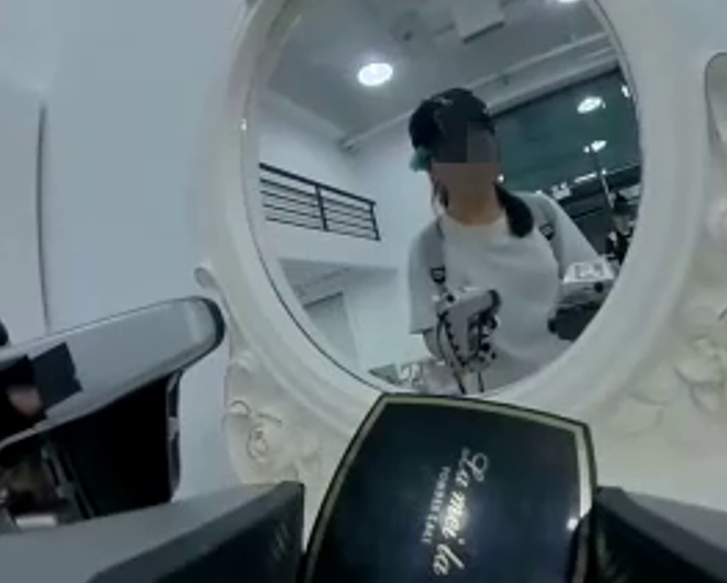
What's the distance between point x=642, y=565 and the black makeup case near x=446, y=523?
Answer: 1.9 inches
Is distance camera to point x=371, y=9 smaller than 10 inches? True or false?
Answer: false
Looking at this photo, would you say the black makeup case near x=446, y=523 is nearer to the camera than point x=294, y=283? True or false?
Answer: true
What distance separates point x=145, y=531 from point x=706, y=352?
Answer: 14.3 inches
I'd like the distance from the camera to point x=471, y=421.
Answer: 4.2 inches
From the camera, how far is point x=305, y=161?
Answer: 21.1 inches
